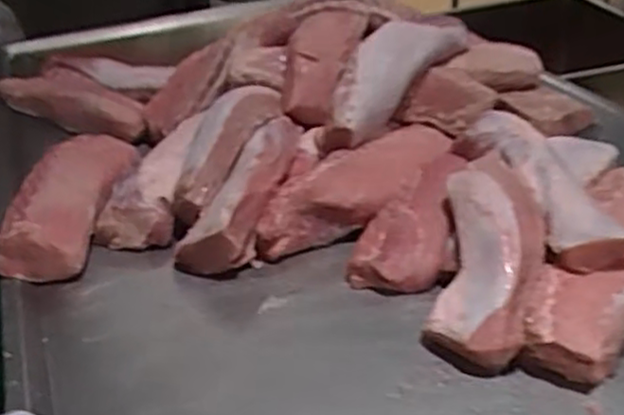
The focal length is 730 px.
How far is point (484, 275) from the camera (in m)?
0.918
